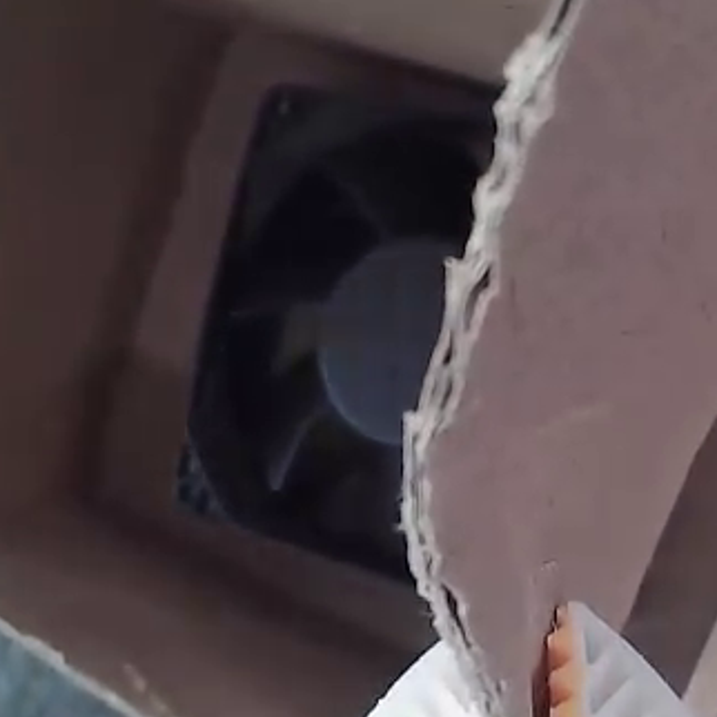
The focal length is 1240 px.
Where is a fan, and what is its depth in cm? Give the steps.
Position in the image: (355, 190)
Opposite edges: (287, 536), (373, 106)
Size in the image = sqrt((373 - 287)^2 + (536 - 106)^2) = 439 px
True size: about 9.0 cm
Depth = focal length * true size / size in the image = 1240 * 9.0 / 439 = 25.4 cm
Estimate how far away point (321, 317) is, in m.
0.24
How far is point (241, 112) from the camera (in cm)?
28.0
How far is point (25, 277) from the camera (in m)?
0.25
